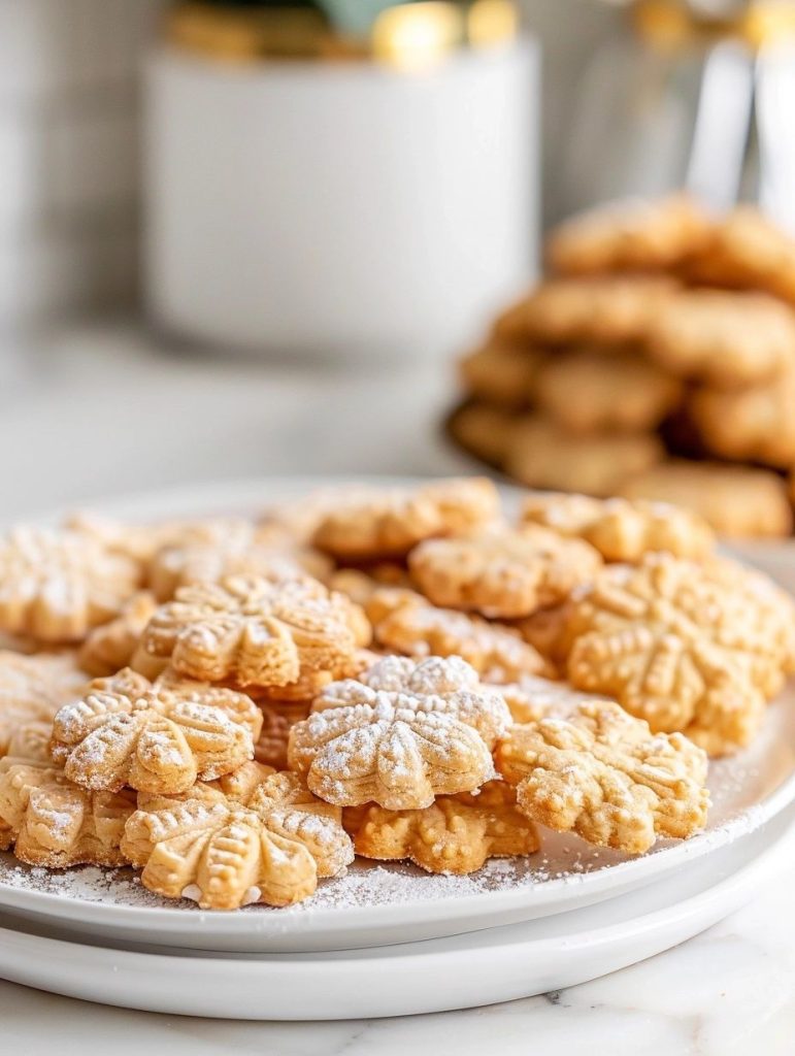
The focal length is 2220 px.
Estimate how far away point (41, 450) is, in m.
0.791
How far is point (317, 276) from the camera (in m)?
0.873
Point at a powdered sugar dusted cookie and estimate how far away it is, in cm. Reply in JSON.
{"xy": [238, 843], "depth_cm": 42.3}
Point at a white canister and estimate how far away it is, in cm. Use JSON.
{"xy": [338, 200], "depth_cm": 85.8}
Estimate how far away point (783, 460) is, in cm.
66.3
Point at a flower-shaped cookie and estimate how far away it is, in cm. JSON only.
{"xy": [257, 630], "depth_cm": 46.3}
